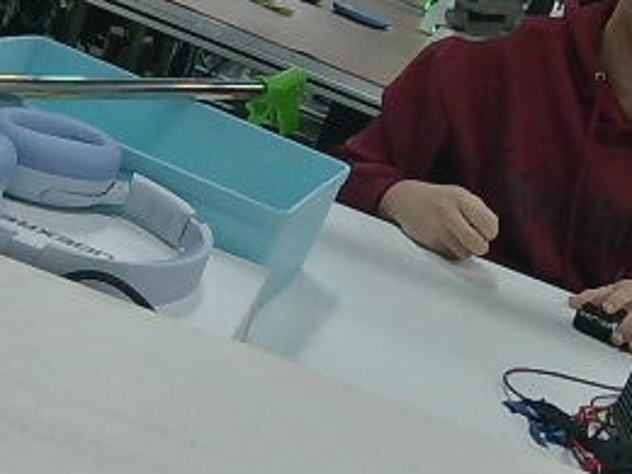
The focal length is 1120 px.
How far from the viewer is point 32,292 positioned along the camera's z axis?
64.0 centimetres

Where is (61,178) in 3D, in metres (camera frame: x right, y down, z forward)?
(-0.184, -0.043, 0.831)

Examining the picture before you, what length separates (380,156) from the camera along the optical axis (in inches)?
52.74

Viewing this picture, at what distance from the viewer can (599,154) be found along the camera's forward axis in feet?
4.001

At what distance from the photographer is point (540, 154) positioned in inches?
48.55

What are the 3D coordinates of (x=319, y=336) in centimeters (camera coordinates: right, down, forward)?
(0.3, 7.8, 87.8)

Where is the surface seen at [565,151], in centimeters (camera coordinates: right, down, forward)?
(27.6, -9.4, 122.7)

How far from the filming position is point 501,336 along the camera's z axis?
1.036 meters

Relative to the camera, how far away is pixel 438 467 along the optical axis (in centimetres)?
60.2

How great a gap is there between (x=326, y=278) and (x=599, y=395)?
0.863 ft

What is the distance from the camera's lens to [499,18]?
0.185 metres

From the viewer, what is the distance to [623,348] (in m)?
1.137

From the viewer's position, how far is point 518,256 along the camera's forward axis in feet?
4.150
